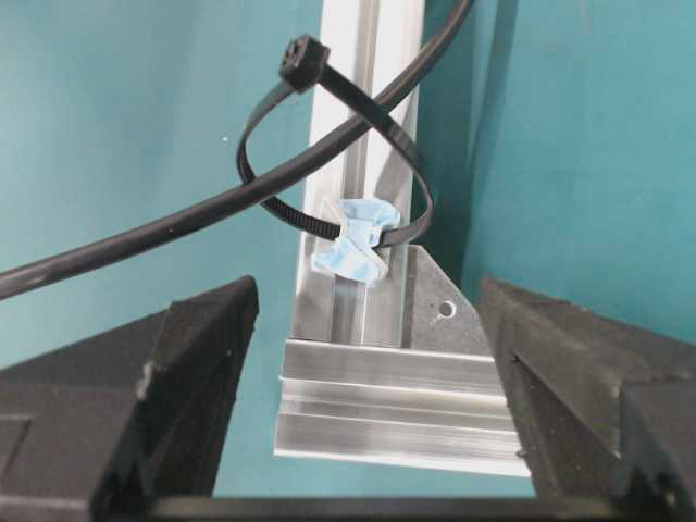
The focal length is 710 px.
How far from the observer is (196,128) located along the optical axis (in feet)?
0.764

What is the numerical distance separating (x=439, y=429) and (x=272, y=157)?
0.339 feet

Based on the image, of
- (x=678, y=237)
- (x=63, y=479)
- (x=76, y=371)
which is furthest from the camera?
(x=678, y=237)

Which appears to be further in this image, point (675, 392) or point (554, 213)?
point (554, 213)

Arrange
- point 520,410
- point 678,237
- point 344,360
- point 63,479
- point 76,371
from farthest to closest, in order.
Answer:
point 678,237
point 344,360
point 520,410
point 76,371
point 63,479

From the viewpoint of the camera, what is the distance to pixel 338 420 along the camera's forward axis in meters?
0.182

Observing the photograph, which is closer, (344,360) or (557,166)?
(344,360)

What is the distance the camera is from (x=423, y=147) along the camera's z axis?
23.3cm

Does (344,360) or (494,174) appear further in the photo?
(494,174)

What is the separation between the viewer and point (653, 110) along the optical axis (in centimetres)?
23.6

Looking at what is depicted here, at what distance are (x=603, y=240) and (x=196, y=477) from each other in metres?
0.156

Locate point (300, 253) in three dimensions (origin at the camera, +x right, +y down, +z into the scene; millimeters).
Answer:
(-12, -5, 192)

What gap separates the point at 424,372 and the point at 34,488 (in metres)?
0.121

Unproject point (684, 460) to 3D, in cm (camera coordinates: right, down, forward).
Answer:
(3.7, 2.1, 7.7)

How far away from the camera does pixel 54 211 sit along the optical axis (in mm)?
226

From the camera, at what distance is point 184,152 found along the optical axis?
0.231m

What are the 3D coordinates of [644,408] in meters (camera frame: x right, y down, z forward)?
(0.036, 0.017, 0.085)

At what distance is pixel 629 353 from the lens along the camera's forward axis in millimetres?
102

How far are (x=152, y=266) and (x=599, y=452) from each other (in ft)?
0.490

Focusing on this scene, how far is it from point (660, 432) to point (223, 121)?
0.184 meters

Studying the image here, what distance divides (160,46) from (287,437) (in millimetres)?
142

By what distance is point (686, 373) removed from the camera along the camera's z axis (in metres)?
0.094

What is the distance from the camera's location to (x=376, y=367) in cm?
18.5
